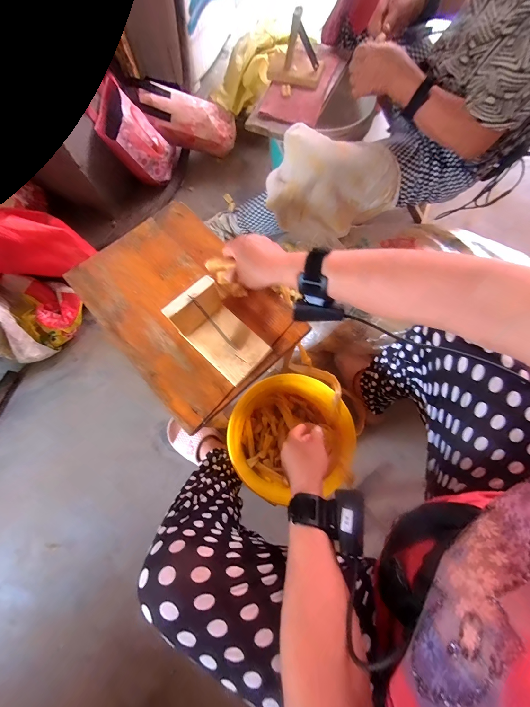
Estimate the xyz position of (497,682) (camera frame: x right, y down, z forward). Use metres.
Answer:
(0.123, 0.174, 0.146)

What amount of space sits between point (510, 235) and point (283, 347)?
1175mm

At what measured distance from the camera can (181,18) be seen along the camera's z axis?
37.30 inches

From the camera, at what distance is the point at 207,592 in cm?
29.6

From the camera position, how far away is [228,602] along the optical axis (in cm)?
29.7

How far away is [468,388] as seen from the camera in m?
0.38

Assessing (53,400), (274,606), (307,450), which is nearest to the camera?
(274,606)

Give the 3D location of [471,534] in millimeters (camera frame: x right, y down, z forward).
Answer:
(176, 154, 235)

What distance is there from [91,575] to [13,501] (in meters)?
0.31

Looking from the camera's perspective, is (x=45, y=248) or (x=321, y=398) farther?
(x=45, y=248)

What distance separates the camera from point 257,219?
84.0cm

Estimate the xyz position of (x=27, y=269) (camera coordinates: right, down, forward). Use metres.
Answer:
(-0.658, -0.232, 0.764)

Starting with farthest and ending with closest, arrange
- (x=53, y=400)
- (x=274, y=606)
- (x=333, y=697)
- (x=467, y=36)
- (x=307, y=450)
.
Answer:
(x=53, y=400), (x=467, y=36), (x=307, y=450), (x=274, y=606), (x=333, y=697)

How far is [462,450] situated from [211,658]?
395mm

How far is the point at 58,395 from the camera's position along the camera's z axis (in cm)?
84.0

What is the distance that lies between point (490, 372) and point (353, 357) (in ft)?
1.38

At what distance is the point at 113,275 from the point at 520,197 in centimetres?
133.8

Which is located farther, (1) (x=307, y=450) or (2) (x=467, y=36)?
(2) (x=467, y=36)

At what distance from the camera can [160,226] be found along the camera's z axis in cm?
48.4

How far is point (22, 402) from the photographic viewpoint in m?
0.83

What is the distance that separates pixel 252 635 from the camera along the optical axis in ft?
0.95

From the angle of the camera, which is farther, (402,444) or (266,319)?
(402,444)

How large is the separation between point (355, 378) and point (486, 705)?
2.234 ft
